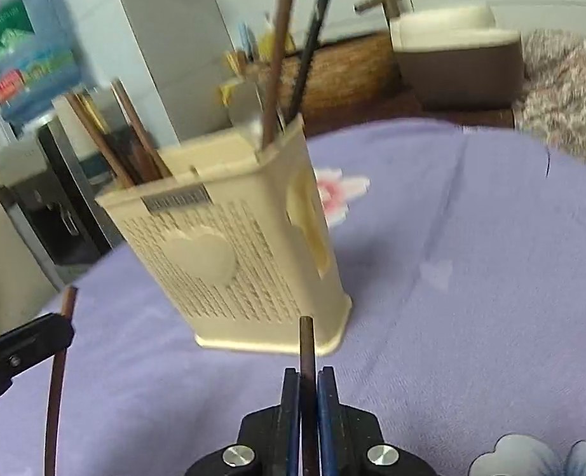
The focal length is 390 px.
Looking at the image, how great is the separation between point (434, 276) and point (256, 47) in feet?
3.55

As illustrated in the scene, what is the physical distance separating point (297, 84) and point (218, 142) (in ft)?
0.25

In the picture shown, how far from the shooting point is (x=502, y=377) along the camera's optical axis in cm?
20.5

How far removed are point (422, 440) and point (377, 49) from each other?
0.73 meters

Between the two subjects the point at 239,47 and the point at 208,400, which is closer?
the point at 208,400

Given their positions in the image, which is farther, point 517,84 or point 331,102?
point 331,102

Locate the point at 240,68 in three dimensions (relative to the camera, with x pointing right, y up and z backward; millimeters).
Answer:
(-168, 544, -1158)

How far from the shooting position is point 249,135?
0.25m

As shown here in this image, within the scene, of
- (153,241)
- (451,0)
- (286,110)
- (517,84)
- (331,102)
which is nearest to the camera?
(286,110)

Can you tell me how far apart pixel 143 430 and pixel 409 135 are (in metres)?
0.49

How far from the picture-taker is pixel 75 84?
903 mm

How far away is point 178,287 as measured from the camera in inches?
11.16

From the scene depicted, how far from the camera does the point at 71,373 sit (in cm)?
34.8

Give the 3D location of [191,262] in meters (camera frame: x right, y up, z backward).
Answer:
(-0.068, -0.015, -0.255)

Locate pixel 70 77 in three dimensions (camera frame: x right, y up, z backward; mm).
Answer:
(-603, 452, -875)

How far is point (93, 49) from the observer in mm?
900

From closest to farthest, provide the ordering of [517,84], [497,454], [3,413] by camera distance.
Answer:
[497,454], [3,413], [517,84]

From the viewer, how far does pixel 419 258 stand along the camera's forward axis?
323 mm

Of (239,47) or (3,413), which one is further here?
(239,47)

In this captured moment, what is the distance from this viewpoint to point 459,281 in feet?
0.94

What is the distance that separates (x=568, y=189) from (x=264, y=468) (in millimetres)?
399

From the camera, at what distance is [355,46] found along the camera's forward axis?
2.296ft

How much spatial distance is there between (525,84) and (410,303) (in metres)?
0.60
